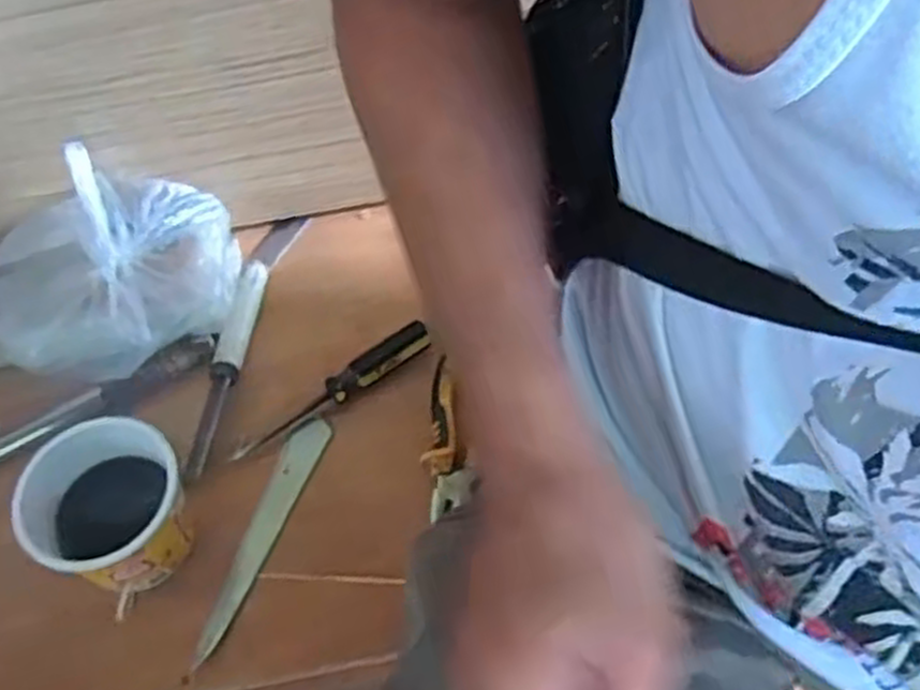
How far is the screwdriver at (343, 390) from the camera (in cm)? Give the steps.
Opposite edges: (230, 460), (427, 327)
True size parallel to the image plane ≈ 17.1 cm
Size in the image = √((427 − 230)² + (460 − 327)²) = 238 px
Focal length ≈ 850 px
Distance from the camera = focal length × true size / size in the image = 850 × 17.1 / 238 = 61.1 cm
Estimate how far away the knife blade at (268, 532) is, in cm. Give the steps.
Opposite edges: (326, 419), (189, 678)
True size parallel to the image plane ≈ 19.6 cm
Size in the image = √((326 − 189)² + (678 − 419)²) = 293 px
Distance from the camera = focal length × true size / size in the image = 850 × 19.6 / 293 = 56.9 cm
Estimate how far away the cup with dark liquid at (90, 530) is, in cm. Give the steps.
Opposite edges: (37, 451), (184, 560)
True size parallel to the image plane ≈ 11.6 cm
Size in the image = √((184 − 37)² + (560 − 451)²) = 183 px
Distance from the camera = focal length × true size / size in the image = 850 × 11.6 / 183 = 53.9 cm
